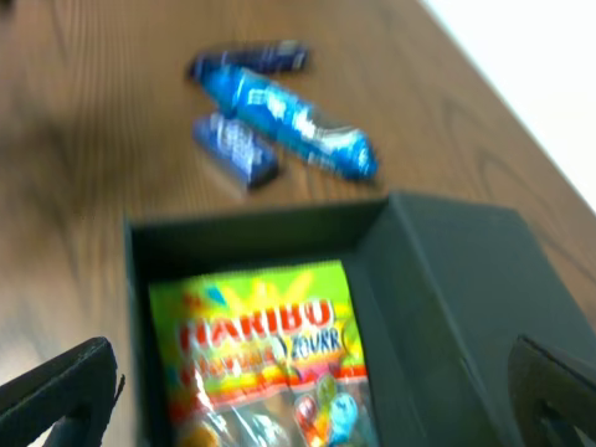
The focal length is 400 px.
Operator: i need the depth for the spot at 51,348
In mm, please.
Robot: Estimated at 263 mm.
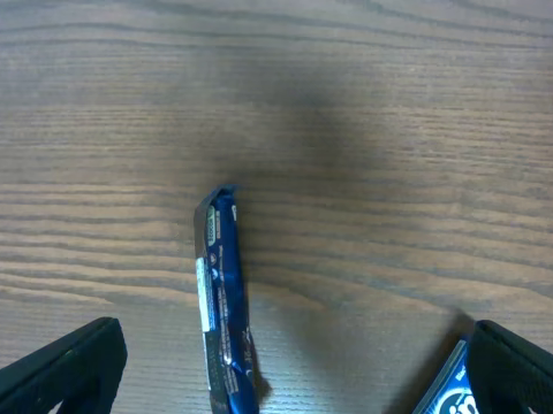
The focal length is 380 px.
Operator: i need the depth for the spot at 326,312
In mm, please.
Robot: Estimated at 233 mm.
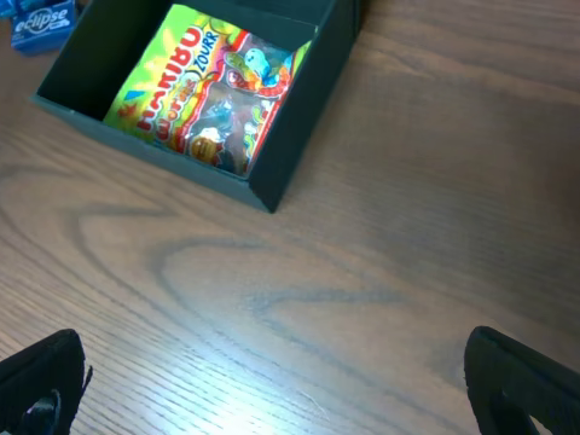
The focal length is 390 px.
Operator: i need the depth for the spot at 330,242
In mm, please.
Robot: Estimated at 311 mm.
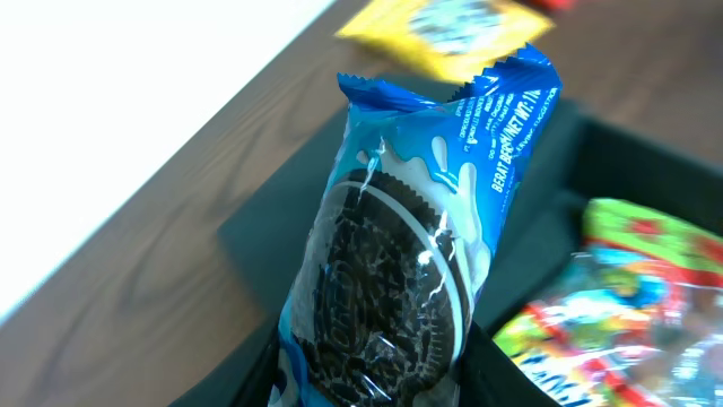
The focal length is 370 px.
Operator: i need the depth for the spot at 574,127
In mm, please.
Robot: Estimated at 194 mm.
